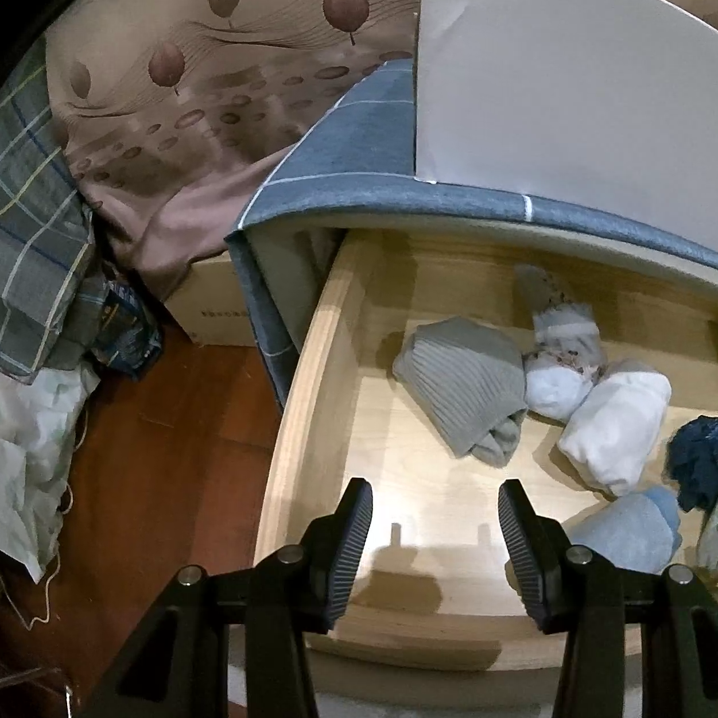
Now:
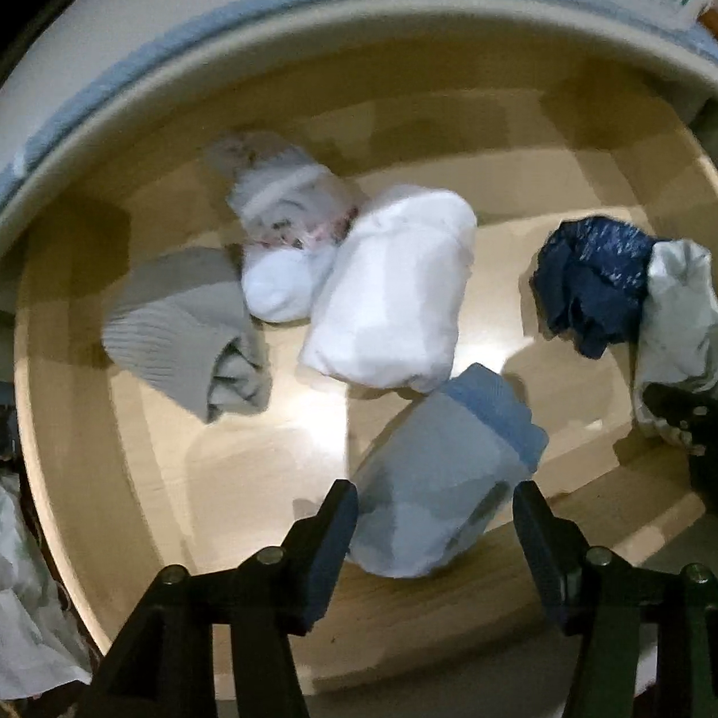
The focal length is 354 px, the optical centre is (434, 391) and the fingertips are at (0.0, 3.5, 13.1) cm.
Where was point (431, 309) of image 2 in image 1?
[644, 445]
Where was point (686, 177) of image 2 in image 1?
out of view
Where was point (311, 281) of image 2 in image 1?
[576, 398]
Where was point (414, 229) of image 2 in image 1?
[648, 393]
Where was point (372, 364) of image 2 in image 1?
[605, 464]
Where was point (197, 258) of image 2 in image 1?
[501, 340]
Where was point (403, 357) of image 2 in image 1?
[618, 468]
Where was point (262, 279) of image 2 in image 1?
[548, 381]
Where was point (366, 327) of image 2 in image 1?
[610, 442]
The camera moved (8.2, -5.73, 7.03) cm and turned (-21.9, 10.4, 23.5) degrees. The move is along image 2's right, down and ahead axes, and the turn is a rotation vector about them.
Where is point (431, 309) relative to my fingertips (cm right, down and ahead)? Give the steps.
In image 1: (644, 445)
Lens distortion: too large to triangulate
Depth ≈ 13.2 cm
Right of the camera = (x − centre x) × depth ÷ focal length = (431 − 434) × 13.2 ÷ 354 = -0.1 cm
Down from the camera = (y − centre y) × depth ÷ focal length = (309 − 391) × 13.2 ÷ 354 = -3.1 cm
From the fingertips = (right, down, depth) − fingertips = (-0.1, -3.1, 13.2) − (0.0, 3.5, 13.1) = (-0.1, -6.6, 0.1) cm
Would closing now pinch that exact spot? no
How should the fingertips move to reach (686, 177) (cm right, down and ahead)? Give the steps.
In image 1: out of view, so can't triangulate
Depth ≈ 15.0 cm
Right of the camera ≈ 16.0 cm
Down from the camera ≈ -13.6 cm
From the fingertips = (right, down, depth) − fingertips = (16.0, -13.6, 15.0) − (0.0, 3.5, 13.1) = (16.0, -17.1, 1.9) cm
Would closing now pinch that exact spot? no
